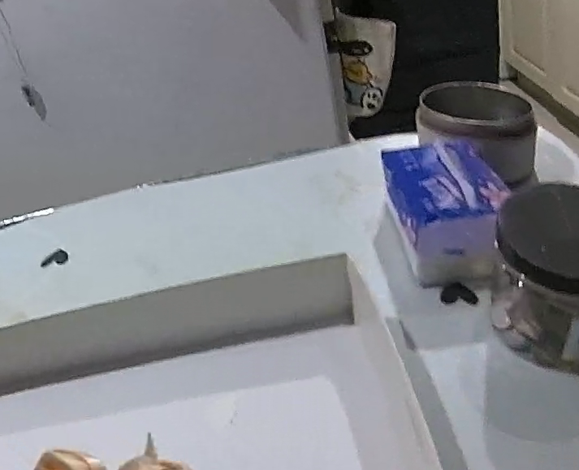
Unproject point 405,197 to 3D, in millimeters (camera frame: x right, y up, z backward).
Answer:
(86, 30, -444)

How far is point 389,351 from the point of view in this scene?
32.8 centimetres

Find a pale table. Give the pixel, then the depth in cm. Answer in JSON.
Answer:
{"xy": [237, 234], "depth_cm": 52.1}

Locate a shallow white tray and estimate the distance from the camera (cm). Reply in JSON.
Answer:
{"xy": [149, 309], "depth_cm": 39.1}

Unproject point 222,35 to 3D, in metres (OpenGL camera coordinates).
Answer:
(-0.116, 0.396, -1.142)

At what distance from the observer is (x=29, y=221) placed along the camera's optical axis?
602 millimetres

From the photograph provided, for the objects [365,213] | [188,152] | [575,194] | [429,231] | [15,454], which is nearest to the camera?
[15,454]

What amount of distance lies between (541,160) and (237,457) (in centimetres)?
42.2

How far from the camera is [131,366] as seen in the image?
1.308 ft

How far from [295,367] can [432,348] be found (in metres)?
0.091

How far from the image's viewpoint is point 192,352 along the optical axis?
40.3 cm

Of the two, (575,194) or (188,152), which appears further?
(188,152)

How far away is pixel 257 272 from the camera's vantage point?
1.284ft

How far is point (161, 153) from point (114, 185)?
123 mm

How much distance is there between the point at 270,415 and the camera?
1.151ft

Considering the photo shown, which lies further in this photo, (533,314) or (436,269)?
(436,269)

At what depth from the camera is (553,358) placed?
35.2 cm

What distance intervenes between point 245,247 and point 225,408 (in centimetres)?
17.4

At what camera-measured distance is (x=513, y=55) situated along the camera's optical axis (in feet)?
8.203
